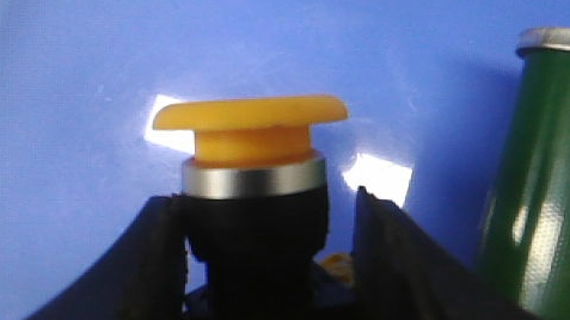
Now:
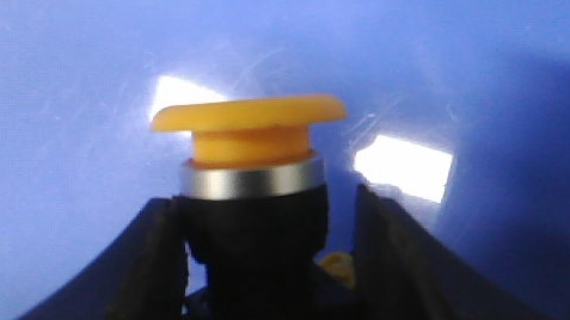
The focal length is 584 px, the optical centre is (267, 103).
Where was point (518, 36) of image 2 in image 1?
[462, 46]
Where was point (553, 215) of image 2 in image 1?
[485, 181]
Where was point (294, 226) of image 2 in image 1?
moved
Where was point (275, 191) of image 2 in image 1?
moved
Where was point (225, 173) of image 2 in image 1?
moved
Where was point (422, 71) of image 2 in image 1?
[390, 70]
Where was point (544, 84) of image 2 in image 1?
[481, 82]
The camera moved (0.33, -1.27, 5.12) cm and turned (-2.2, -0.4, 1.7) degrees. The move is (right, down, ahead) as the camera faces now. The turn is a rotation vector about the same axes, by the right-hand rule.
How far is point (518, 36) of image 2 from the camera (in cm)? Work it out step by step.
Same point in image 1: (462, 46)
Lens distortion: small
With the camera's turn undone = (462, 46) rotated by (2.2, 0.4, -1.7) degrees = (465, 17)
Parallax in x = 465 − 518 = -53 px
Pixels from centre = 465 − 267 = 198 px
Depth = (focal length × move right − pixels from centre × move ahead) / parallax = (584 × 0.33 − 198 × 5.12) / (-53) = (192.72 − 1013.76) / (-53) = -821.04 / (-53) = 15.5 cm
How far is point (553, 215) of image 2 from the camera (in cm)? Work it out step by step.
Same point in image 1: (485, 181)
Lens distortion: small
With the camera's turn undone = (485, 181) rotated by (2.2, 0.4, -1.7) degrees = (491, 152)
Parallax in y = 152 − 215 = -63 px
Pixels from centre = 152 − 103 = 49 px
Depth = (focal length × move down − pixels from centre × move ahead) / parallax = (584 × (-1.27) − 49 × 5.12) / (-63) = (-741.68 − 250.88) / (-63) = -992.56 / (-63) = 15.8 cm
